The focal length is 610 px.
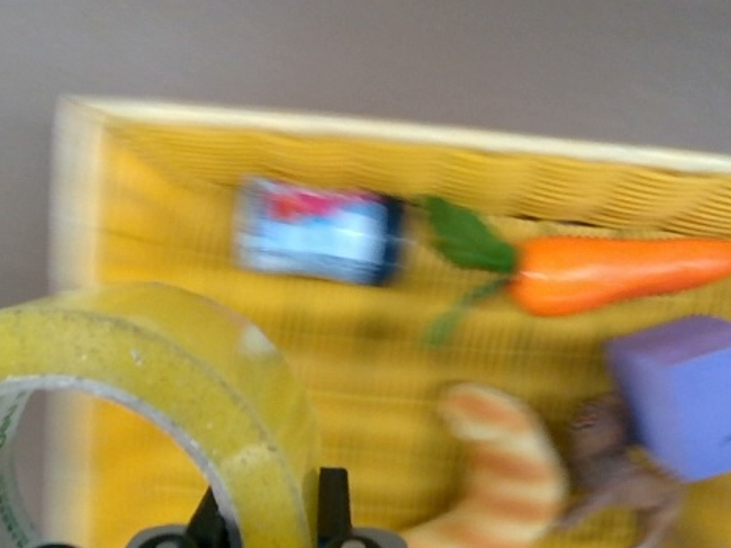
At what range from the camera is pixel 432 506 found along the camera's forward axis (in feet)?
1.204

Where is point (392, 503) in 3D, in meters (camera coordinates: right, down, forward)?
(0.016, 0.139, 0.365)

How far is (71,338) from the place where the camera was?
11.7 centimetres

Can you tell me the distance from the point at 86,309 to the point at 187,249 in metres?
0.215

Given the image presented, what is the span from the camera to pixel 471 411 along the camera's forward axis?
33.6cm

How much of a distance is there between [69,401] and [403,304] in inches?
7.17

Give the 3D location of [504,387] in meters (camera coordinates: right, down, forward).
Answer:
(0.081, 0.067, 0.360)

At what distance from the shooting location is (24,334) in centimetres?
11.7

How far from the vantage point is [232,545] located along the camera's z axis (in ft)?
0.411

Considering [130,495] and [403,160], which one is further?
[130,495]

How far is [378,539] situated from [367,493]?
23.7 centimetres

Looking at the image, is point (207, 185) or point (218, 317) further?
point (207, 185)

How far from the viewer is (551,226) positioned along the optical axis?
0.349 m

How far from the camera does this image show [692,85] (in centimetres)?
34.9

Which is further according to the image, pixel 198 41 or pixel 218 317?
pixel 198 41

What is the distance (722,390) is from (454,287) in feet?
0.461

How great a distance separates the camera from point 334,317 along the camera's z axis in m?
0.344
